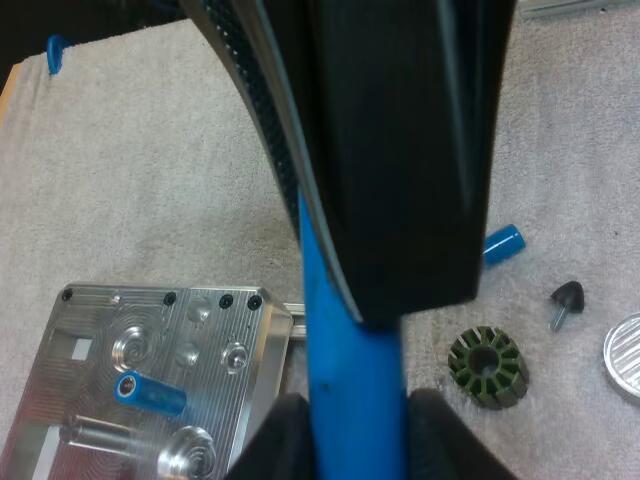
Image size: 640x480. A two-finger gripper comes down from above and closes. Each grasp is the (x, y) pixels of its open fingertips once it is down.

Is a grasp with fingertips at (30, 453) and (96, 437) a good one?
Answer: No

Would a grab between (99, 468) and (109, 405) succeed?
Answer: Yes

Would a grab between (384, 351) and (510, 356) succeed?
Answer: No

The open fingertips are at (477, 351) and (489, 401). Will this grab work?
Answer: No

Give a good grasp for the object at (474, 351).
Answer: [[447, 400], [537, 346]]

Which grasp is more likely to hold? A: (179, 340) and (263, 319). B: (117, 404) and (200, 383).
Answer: B

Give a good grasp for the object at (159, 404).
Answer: [[144, 430], [171, 365]]

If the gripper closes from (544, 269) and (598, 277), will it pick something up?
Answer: No

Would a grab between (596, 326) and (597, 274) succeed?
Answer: No

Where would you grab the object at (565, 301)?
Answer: [[535, 304], [602, 297]]

